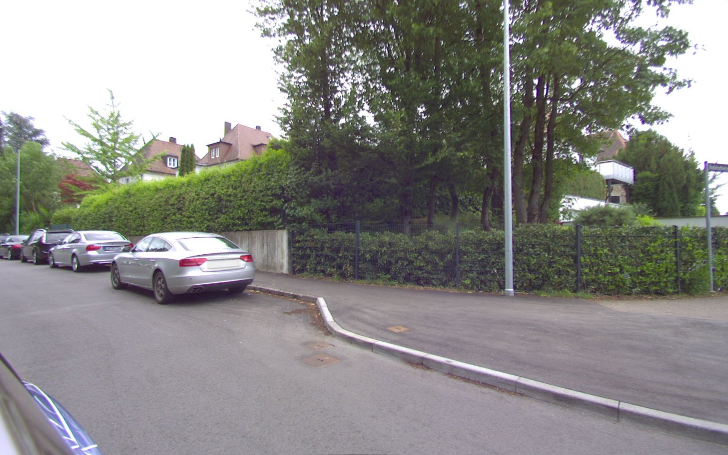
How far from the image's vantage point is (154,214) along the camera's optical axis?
1668cm

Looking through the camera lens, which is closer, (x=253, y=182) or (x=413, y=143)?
(x=413, y=143)

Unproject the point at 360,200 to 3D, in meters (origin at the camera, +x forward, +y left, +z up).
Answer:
(12.98, -0.08, 0.85)

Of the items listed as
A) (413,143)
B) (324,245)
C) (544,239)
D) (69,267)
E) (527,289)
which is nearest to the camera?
(544,239)

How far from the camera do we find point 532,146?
46.1 feet

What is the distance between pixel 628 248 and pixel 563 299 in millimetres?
1983

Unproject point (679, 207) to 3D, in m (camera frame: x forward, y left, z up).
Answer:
(29.11, -24.72, 1.41)

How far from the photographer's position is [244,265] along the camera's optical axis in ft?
25.7

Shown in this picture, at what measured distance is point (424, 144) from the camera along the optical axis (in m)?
9.72

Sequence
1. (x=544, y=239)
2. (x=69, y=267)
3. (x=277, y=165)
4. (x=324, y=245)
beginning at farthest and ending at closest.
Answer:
(x=69, y=267) > (x=277, y=165) > (x=324, y=245) > (x=544, y=239)

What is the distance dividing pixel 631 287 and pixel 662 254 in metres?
1.14

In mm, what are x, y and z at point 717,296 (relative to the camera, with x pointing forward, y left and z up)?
(8183, -7772, -1474)

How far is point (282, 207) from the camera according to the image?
11.0m

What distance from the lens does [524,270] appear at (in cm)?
819

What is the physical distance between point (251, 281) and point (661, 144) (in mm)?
37806

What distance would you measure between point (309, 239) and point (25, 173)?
3657cm

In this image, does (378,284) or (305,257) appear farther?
(305,257)

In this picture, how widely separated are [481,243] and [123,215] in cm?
1781

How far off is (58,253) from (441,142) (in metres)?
14.2

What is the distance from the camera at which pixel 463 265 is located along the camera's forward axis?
8.67 meters

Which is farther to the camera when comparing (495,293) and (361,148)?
(361,148)

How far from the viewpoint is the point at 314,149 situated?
36.0 ft

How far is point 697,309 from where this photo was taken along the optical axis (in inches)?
264
